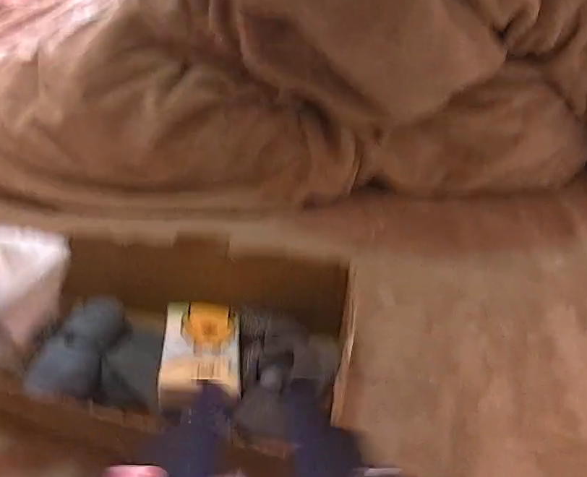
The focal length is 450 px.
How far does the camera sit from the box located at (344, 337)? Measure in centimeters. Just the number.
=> 22.9
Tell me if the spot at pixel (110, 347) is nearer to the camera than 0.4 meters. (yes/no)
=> Yes.
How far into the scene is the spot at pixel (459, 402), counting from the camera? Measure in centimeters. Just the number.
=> 25.0
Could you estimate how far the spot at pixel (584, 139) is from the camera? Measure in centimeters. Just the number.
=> 44.1
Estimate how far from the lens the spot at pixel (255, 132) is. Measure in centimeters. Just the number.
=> 40.9
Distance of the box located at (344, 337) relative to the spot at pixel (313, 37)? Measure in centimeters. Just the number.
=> 21.0
